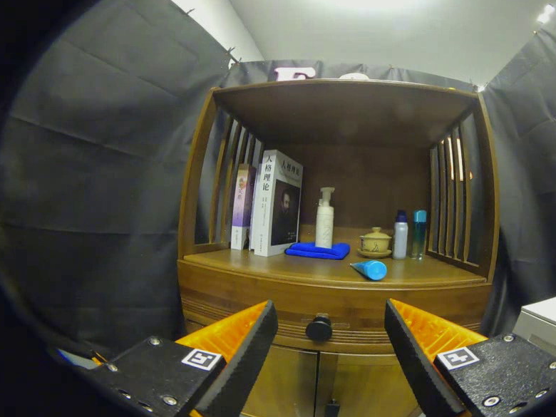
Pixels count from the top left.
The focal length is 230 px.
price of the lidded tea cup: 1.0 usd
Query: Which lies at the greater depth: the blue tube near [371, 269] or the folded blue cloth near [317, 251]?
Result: folded blue cloth
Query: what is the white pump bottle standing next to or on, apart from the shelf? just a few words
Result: the folded blue cloth
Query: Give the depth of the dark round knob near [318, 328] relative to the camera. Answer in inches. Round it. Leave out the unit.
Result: 10
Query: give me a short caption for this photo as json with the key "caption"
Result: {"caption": "a robot gripper facing a wooden cabinet with assorted items on its shelf"}
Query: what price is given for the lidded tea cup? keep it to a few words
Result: 1.0 usd
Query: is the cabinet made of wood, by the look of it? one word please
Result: yes
